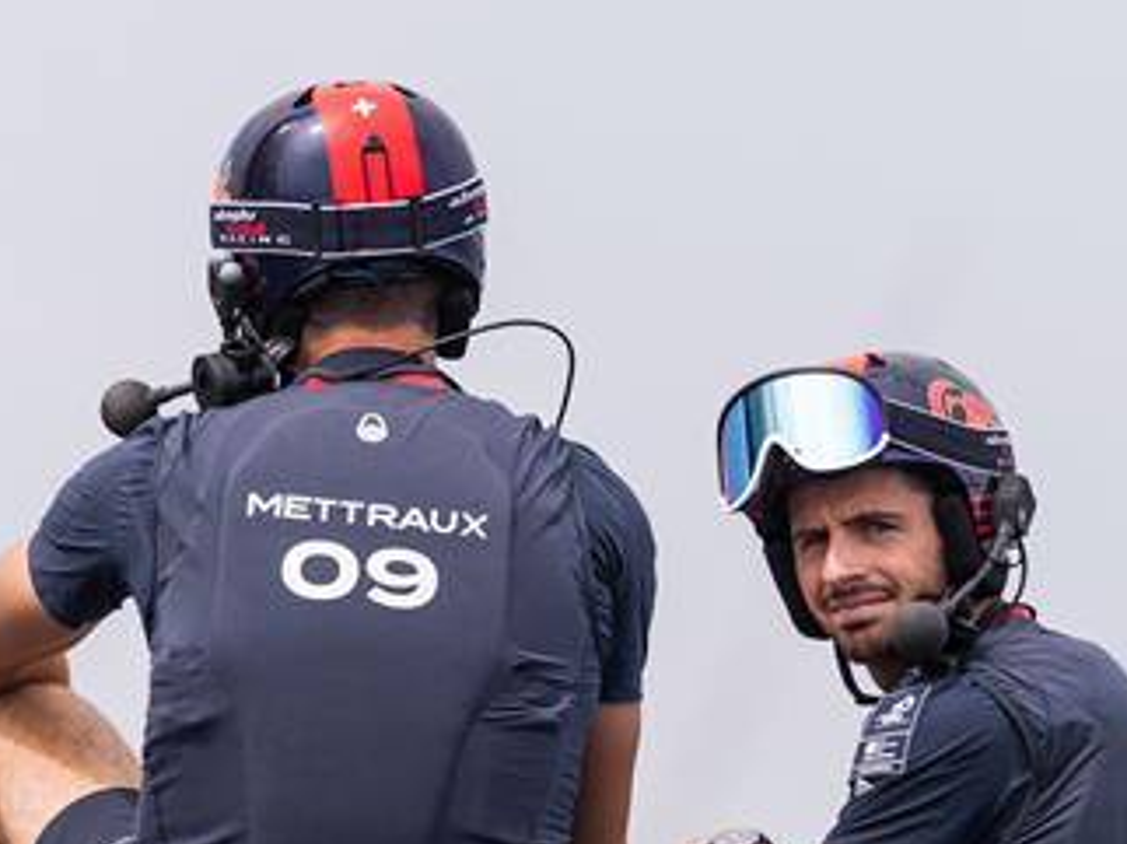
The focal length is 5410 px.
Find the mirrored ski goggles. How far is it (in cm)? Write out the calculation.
Location: (796, 429)
Opposite edges: (719, 453), (880, 400)
Size in the image = √((880 − 719)² + (453 − 400)²) = 169 px
Physical size ≈ 15.3 cm
Depth = focal length × physical size ÷ size in the image = 5410 × 15.3 ÷ 169 = 489.8 cm
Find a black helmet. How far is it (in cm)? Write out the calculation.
Location: (869, 436)
Opposite edges: (719, 439), (1027, 481)
Size in the image = √((1027 − 719)² + (481 − 439)²) = 311 px
Physical size ≈ 28.2 cm
Depth = focal length × physical size ÷ size in the image = 5410 × 28.2 ÷ 311 = 490.6 cm
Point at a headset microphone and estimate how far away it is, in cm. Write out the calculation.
Location: (943, 614)
Opposite edges: (859, 698), (1034, 488)
Size in the image = √((1034 − 859)² + (698 − 488)²) = 273 px
Physical size ≈ 24.0 cm
Depth = focal length × physical size ÷ size in the image = 5410 × 24.0 ÷ 273 = 475.6 cm
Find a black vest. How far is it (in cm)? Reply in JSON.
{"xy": [365, 719], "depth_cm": 438.8}
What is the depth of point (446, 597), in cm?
442.3
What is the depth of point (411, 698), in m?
4.40
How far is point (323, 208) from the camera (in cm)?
469.1
